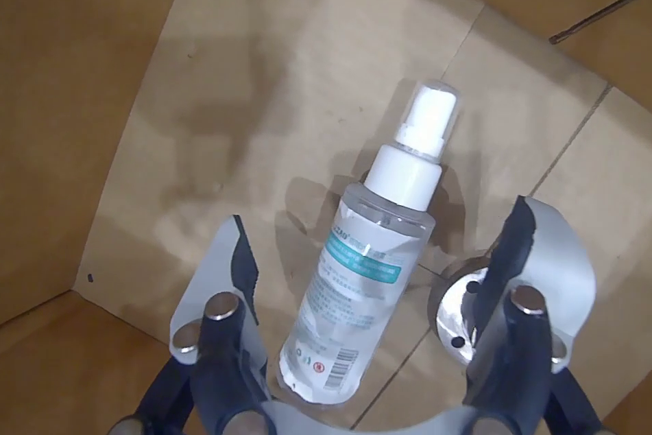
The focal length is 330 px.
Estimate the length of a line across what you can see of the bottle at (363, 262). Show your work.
True size ≈ 13.6 cm
Endpoints: (300, 397), (447, 86)
Size in the image = √((447 − 300)² + (397 − 86)²) = 344 px
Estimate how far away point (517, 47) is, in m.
0.133
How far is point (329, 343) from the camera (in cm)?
12.6
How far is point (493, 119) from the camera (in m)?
0.140
